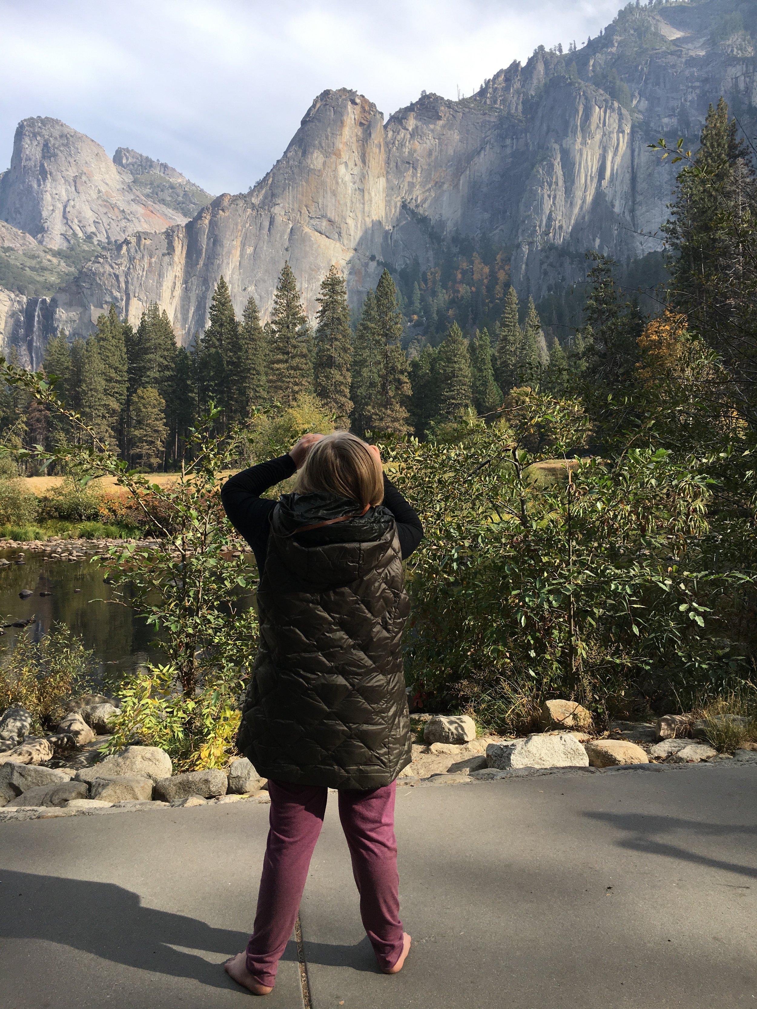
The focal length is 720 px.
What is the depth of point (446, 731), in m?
5.21
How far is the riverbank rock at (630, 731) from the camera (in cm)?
496.1
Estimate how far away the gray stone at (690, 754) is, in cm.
411.7
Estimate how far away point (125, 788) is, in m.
4.14
